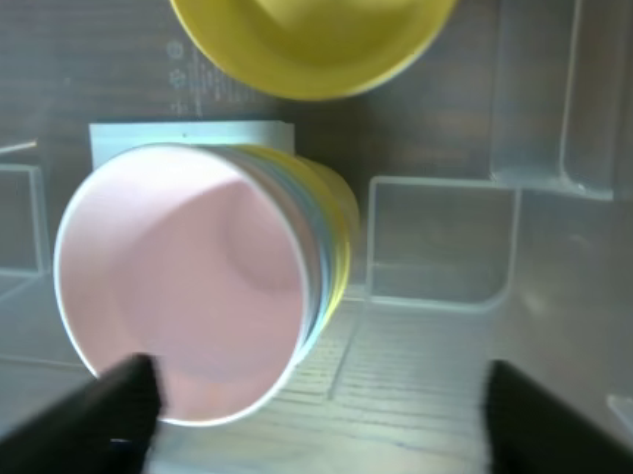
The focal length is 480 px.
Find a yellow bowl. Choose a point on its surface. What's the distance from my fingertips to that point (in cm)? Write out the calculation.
Where the fingertips would meet: pixel (314, 397), depth ≈ 9.5 cm
Yellow bowl: pixel (312, 27), depth ≈ 22.5 cm
Forward = object depth - fingertip depth = 22.5 - 9.5 = 13.0 cm
Right of the fingertips ≈ -0.2 cm
Down from the fingertips ≈ -12.7 cm
Total distance = √(forward² + right² + down²) = √(13.0² + (-0.2)² + (-12.7)²) = 18.2 cm
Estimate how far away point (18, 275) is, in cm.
31.1
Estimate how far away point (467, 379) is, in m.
0.27
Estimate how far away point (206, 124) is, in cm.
26.4
